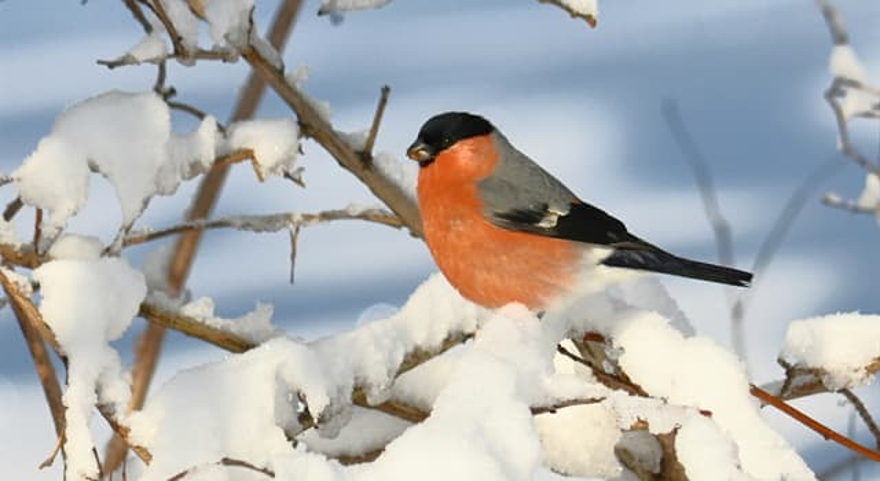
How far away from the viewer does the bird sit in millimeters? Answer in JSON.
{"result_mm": 916}
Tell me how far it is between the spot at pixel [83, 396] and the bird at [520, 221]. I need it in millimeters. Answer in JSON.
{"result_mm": 245}
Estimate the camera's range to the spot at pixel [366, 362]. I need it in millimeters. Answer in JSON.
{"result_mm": 783}
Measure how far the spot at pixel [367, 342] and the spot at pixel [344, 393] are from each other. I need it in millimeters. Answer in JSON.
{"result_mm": 24}
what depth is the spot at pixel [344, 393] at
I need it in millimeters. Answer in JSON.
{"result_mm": 775}
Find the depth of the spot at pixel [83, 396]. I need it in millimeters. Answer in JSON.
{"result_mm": 735}
